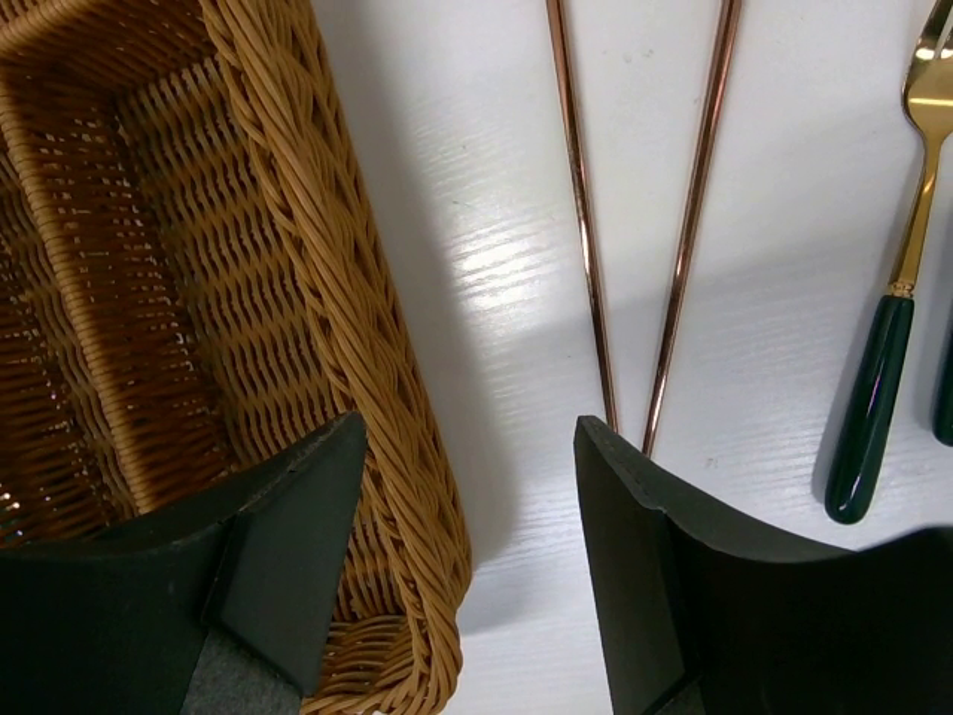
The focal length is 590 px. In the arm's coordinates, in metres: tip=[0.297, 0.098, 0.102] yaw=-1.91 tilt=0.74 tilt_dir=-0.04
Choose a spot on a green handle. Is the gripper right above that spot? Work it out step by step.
Green handle: pixel (861, 443)
Spot straight below the gripper: (534, 363)
Gap right in the image: about 0.119 m
Gap up in the image: about -0.022 m
Image right, in the arm's axes = (cos(yaw), sin(yaw)) = (cos(-1.91), sin(-1.91)) = (-0.333, -0.943)
Image up, in the arm's axes = (-sin(yaw), cos(yaw)) = (0.943, -0.333)
Move = gap right * image right + gap up * image up = 0.119 * (-0.333, -0.943) + (-0.022) * (0.943, -0.333) = (-0.060, -0.105) m
New position = tip + move = (0.297, 0.098) + (-0.060, -0.105) = (0.237, -0.007) m
Length of the move = sqrt((-0.060)^2 + (-0.105)^2) = 0.121 m
Lined up (within 0.02 m)? 0.121 >= 0.02, so no
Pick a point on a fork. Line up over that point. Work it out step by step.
Fork: pixel (928, 88)
Spot straight below the gripper: (534, 363)
Gap right in the image: about 0.127 m
Gap up in the image: about 0.097 m
Image right, in the arm's axes = (cos(yaw), sin(yaw)) = (cos(-1.91), sin(-1.91)) = (-0.333, -0.943)
Image up, in the arm's axes = (-sin(yaw), cos(yaw)) = (0.943, -0.333)
Move = gap right * image right + gap up * image up = 0.127 * (-0.333, -0.943) + 0.097 * (0.943, -0.333) = (0.049, -0.152) m
New position = tip + move = (0.297, 0.098) + (0.049, -0.152) = (0.346, -0.054) m
Length of the move = sqrt(0.049^2 + (-0.152)^2) = 0.160 m
Lined up to begin with (within 0.02 m)? 0.160 >= 0.02, so no
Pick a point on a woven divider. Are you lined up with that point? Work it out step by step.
Woven divider: pixel (200, 309)
Spot straight below the gripper: (534, 363)
Gap right in the image: about -0.145 m
Gap up in the image: about 0.019 m
Image right, in the arm's axes = (cos(yaw), sin(yaw)) = (cos(-1.91), sin(-1.91)) = (-0.333, -0.943)
Image up, in the arm's axes = (-sin(yaw), cos(yaw)) = (0.943, -0.333)
Move = gap right * image right + gap up * image up = -0.145 * (-0.333, -0.943) + 0.019 * (0.943, -0.333) = (0.066, 0.130) m
New position = tip + move = (0.297, 0.098) + (0.066, 0.130) = (0.363, 0.228) m
Length of the move = sqrt(0.066^2 + 0.130^2) = 0.146 m
Lined up (within 0.02 m)? 0.146 >= 0.02, so no
